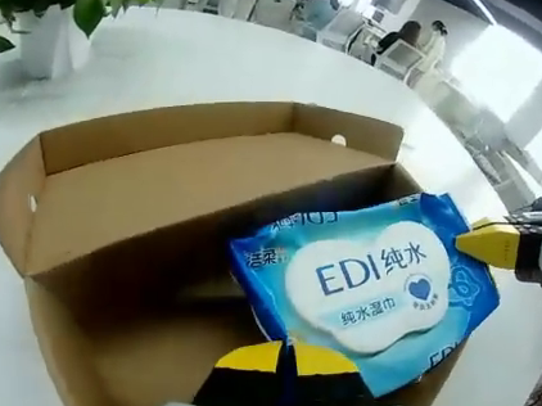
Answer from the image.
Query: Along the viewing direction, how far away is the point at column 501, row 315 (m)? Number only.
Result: 0.296
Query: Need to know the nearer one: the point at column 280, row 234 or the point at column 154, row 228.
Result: point at column 154, row 228
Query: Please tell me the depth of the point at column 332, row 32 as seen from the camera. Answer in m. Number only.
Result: 2.083
